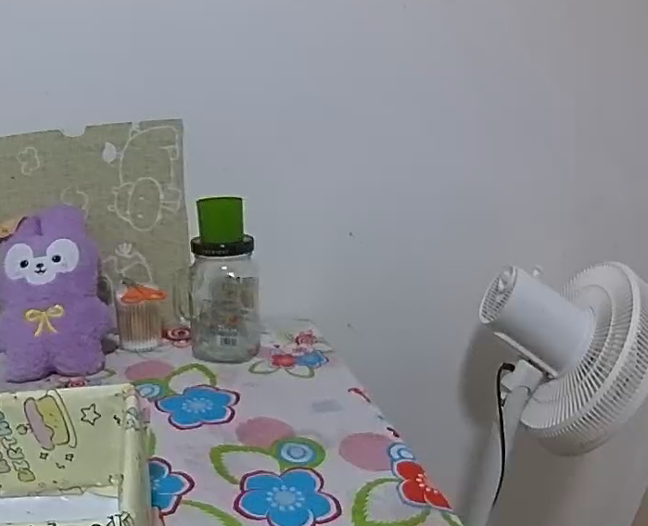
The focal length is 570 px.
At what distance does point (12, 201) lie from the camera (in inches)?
25.97

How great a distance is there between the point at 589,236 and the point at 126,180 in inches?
30.69

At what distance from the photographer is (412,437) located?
3.056 feet

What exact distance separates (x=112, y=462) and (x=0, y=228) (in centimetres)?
41.3

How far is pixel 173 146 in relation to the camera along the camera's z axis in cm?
71.6

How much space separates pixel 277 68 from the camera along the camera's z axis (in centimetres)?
73.7

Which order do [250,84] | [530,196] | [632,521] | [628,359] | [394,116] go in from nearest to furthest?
[628,359] → [250,84] → [394,116] → [530,196] → [632,521]

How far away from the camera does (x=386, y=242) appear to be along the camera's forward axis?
0.837 m

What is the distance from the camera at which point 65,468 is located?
0.357 metres

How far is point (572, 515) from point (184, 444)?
1085 millimetres

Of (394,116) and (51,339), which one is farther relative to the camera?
(394,116)

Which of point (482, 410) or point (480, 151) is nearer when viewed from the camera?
point (480, 151)

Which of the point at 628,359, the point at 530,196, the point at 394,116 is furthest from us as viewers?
the point at 530,196

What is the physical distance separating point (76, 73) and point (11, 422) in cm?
48.5

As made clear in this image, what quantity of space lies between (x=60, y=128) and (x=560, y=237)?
31.34 inches

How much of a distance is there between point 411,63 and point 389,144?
127mm

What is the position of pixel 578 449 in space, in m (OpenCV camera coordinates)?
(0.370, 0.229, 0.713)

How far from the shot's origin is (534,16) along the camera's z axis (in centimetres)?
84.4

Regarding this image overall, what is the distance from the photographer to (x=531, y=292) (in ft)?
2.418

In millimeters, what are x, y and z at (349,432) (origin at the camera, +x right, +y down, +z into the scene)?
(27, 153, 512)

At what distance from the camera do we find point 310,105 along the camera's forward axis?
29.96 inches

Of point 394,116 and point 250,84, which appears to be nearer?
point 250,84

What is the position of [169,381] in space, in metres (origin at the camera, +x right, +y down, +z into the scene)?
(-0.167, 0.127, 0.591)
